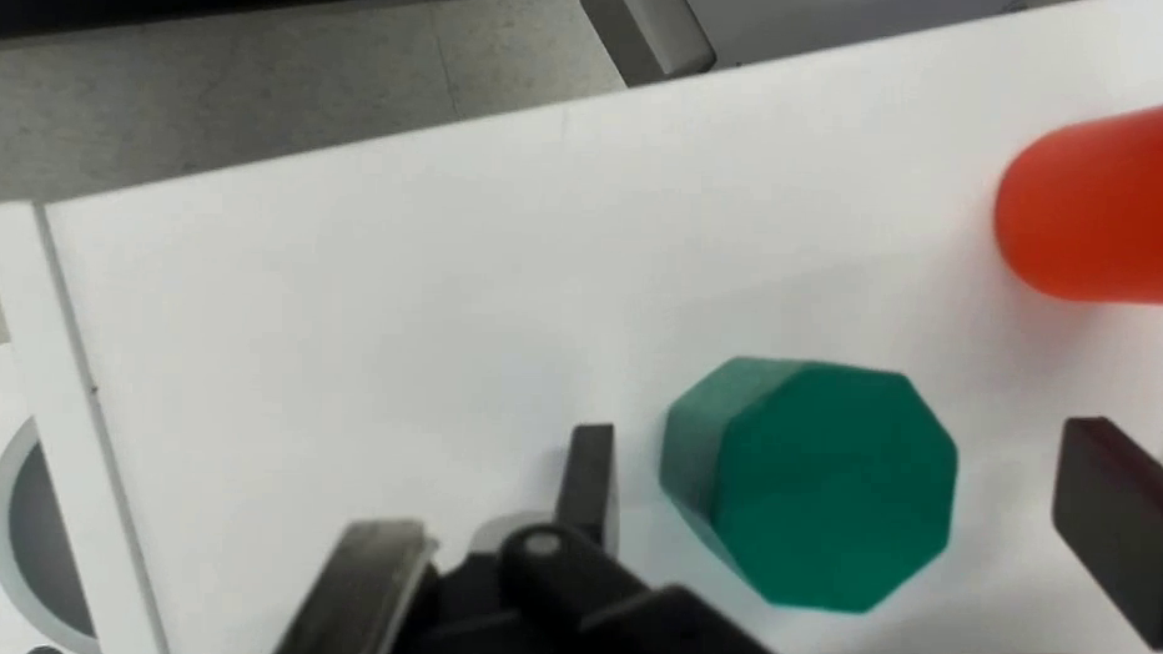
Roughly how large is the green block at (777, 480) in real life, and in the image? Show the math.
Physical size ≈ 5.2 cm
Edges: (659, 466), (952, 501)
Size in pixels = √((952 − 659)² + (501 − 466)²) = 295 px
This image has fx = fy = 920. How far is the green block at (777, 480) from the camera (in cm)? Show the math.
Depth = focal length × physical size ÷ size in pixels = 920 × 5.2 ÷ 295 = 16.2 cm
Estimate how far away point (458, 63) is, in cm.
99.5
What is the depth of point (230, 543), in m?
0.16
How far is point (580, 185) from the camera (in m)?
0.17
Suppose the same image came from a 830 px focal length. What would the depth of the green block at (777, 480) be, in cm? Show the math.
Depth = focal length × physical size ÷ size in pixels = 830 × 5.2 ÷ 295 = 14.6 cm
